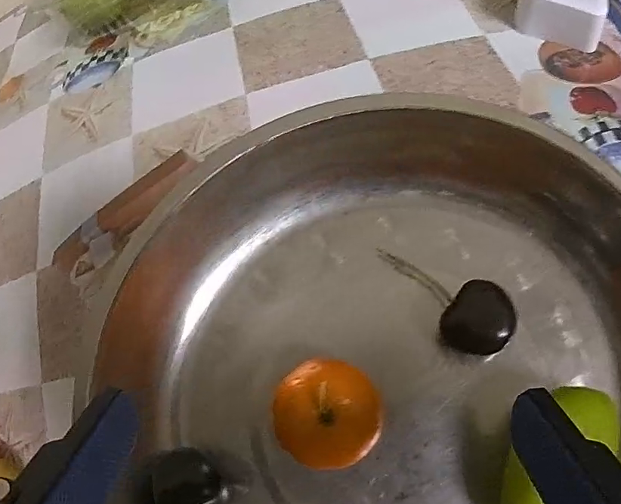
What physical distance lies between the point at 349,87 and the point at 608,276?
0.495ft

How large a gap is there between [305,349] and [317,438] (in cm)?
4.6

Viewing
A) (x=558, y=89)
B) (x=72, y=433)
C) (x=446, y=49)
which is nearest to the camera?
(x=72, y=433)

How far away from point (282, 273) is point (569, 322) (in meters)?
0.119

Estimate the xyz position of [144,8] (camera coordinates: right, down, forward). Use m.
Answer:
(-0.118, -0.172, 0.281)

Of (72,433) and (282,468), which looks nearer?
(72,433)

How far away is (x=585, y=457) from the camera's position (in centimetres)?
7.3

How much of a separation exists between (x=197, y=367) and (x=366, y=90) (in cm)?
15.3

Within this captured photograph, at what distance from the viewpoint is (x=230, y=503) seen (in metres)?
0.162

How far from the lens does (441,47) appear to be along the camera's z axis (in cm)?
22.3

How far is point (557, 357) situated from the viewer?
15.7cm

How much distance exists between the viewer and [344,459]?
0.139 m

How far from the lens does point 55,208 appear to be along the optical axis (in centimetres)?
23.5

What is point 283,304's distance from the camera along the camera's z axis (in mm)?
188

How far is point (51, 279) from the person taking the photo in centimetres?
21.9

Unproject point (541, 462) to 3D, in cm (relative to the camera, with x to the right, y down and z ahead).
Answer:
(5.1, 4.6, 8.6)

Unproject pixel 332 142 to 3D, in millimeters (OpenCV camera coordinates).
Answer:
(9, -44, 183)

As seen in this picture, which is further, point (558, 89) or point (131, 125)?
point (131, 125)

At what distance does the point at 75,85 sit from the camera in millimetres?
271

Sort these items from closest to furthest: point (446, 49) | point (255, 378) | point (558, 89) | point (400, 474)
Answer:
point (400, 474) < point (255, 378) < point (558, 89) < point (446, 49)

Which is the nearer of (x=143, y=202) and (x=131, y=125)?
(x=143, y=202)

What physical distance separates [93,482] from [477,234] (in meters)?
0.161

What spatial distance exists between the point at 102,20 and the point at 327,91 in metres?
0.186
